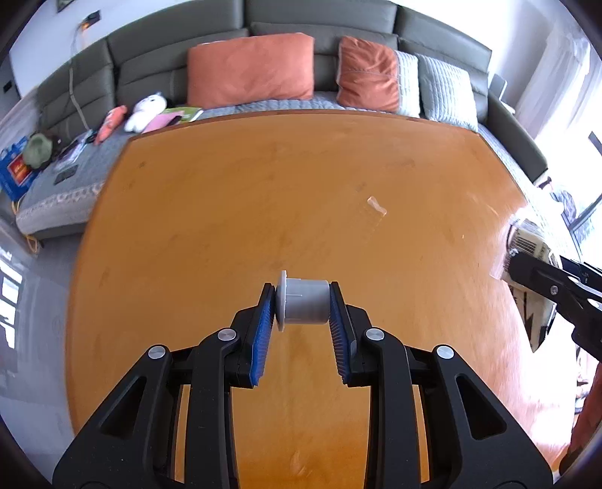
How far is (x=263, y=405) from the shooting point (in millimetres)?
145

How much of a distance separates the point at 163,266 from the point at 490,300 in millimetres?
352

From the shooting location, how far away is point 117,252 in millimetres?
200

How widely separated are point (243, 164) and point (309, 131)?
11.4 cm

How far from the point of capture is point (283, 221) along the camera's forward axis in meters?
0.229

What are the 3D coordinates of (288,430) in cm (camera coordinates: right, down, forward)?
(-1.0, 14.5, 13.5)

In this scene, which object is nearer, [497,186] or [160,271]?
[160,271]

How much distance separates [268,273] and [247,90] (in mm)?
874

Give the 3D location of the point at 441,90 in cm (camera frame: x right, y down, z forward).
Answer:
(65.6, -71.2, 77.0)

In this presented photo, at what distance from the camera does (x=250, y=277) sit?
19.8cm

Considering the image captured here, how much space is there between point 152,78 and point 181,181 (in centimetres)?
100.0

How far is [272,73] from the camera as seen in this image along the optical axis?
744mm

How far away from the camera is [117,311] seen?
0.168 metres

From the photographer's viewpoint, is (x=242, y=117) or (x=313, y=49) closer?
(x=242, y=117)

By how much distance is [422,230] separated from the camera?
23.3cm

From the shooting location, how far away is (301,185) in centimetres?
25.4

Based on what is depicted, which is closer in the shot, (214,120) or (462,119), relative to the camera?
(214,120)
